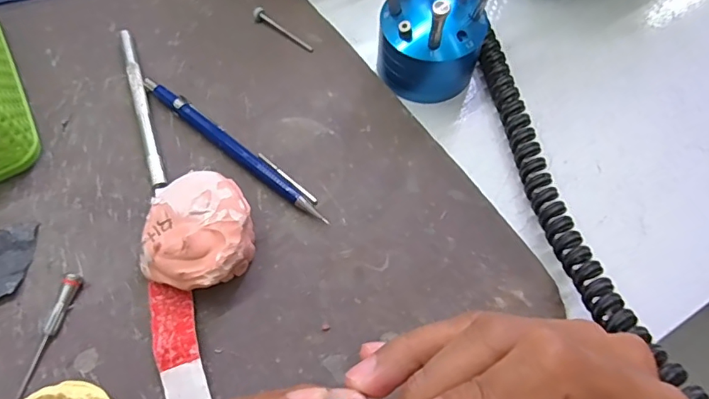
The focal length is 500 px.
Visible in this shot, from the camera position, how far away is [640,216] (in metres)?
0.270

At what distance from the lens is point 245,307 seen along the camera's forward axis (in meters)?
0.240

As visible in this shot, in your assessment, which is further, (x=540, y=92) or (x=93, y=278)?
(x=540, y=92)

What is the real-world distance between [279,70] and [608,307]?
219 millimetres

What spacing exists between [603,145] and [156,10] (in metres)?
0.287

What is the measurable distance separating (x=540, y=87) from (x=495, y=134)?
0.145 feet

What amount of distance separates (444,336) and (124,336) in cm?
15.6

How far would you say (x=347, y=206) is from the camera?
0.873 ft

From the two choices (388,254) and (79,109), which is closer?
(388,254)

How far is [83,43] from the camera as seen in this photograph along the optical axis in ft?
1.028

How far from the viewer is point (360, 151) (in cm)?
28.2

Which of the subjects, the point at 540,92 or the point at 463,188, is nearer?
the point at 463,188

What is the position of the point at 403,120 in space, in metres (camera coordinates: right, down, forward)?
(0.028, -0.045, 0.288)

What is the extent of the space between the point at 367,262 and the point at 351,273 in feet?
0.033

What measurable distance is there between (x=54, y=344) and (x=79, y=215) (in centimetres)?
6.8

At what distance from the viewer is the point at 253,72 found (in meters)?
0.306

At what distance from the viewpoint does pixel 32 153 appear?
0.268m

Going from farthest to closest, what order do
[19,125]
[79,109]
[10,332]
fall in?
[79,109], [19,125], [10,332]

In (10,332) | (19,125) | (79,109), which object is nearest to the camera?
(10,332)

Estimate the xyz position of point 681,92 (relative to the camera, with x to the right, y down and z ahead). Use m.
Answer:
(0.193, -0.063, 0.304)

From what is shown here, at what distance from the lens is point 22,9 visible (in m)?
0.327

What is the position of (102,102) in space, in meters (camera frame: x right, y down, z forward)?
(-0.149, -0.057, 0.293)

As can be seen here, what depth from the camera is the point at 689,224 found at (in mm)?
268
